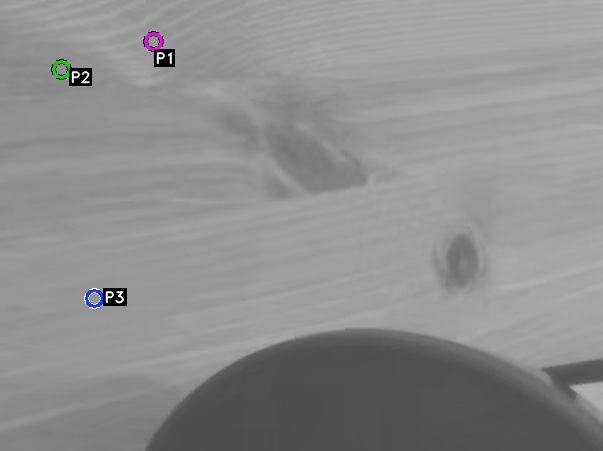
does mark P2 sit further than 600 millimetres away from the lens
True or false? False.
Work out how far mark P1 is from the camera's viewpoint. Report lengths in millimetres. 300 millimetres.
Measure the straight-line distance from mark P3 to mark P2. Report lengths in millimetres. 71 millimetres.
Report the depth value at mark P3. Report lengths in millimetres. 263 millimetres.
